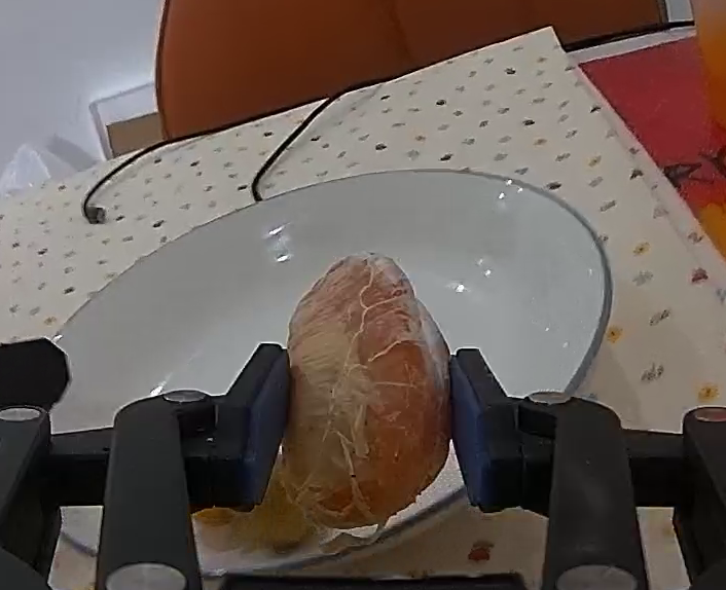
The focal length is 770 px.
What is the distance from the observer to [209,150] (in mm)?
533

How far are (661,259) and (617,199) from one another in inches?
2.21

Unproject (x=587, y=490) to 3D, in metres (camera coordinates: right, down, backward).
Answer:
(0.023, 0.021, -0.077)

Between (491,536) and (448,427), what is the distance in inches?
3.55

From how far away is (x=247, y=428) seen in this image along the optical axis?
104 millimetres

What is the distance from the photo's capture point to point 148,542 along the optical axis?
0.220 feet

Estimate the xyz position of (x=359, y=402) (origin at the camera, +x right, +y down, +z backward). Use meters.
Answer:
(-0.001, 0.017, -0.122)

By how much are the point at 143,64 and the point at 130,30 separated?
8.8 cm

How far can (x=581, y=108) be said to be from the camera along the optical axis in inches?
16.05

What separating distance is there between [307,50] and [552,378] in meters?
0.53

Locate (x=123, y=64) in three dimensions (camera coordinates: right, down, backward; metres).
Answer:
(-0.571, -0.534, -1.700)

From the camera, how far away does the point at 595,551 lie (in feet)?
0.22

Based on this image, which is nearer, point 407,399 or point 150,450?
point 150,450

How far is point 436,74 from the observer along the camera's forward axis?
51.7 centimetres

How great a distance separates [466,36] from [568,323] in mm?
536

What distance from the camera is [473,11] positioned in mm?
686

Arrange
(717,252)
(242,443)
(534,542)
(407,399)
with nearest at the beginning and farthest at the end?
(242,443)
(407,399)
(534,542)
(717,252)

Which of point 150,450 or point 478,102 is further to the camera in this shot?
point 478,102

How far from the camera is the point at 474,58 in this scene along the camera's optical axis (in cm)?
52.8

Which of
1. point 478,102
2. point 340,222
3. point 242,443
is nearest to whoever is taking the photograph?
point 242,443

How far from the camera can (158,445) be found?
0.283 ft

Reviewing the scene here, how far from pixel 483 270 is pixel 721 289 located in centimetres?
8.6

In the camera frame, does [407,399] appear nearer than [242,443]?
No
